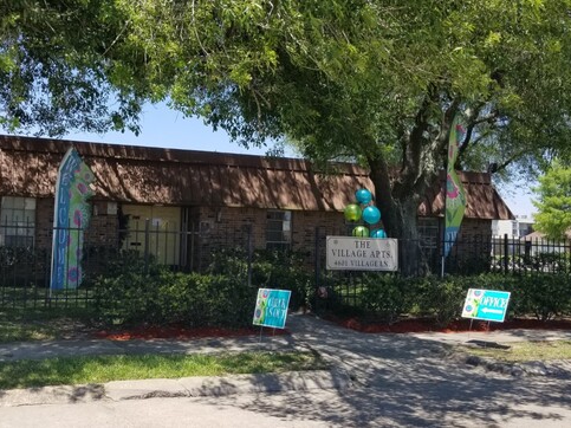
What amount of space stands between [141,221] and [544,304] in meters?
11.2

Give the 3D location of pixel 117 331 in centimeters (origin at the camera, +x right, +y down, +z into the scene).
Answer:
(-265, 186, 1130)

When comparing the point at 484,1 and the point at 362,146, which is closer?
the point at 484,1

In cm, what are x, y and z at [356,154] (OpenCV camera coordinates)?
(149, -125, 1490)

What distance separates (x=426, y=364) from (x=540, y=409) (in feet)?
8.55

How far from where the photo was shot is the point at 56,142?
1847 centimetres

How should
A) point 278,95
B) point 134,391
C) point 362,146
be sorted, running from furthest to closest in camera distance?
point 362,146 → point 278,95 → point 134,391

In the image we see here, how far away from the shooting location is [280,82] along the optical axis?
1122 cm

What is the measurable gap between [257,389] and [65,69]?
6.76 m

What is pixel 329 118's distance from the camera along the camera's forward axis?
469 inches

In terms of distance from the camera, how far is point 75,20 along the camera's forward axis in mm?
10171

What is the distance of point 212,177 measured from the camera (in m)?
19.9

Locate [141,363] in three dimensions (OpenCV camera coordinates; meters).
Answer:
(-1.80, 1.86, 8.91)

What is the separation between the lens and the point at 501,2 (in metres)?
9.02

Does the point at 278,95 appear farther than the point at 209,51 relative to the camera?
Yes

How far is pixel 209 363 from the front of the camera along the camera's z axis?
9.12 metres

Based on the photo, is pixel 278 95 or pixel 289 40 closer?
pixel 289 40

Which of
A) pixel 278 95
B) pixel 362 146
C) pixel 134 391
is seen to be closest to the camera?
pixel 134 391

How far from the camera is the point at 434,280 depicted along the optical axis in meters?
13.4

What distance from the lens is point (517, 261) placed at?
54.8 ft

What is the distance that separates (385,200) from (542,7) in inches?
279

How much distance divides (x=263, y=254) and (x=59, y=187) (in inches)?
238

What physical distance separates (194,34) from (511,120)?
31.1 ft
